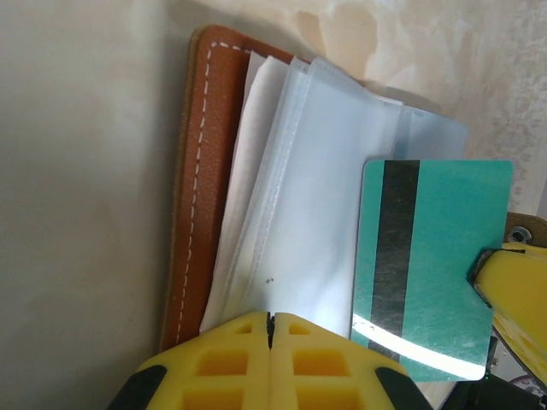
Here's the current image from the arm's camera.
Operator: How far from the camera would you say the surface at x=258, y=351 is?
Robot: 69 mm.
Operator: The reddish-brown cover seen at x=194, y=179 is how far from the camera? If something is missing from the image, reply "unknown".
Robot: 69 mm.
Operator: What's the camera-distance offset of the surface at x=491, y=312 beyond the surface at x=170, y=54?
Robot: 60 mm.
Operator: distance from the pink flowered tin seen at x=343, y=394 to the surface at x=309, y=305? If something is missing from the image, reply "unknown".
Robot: unknown
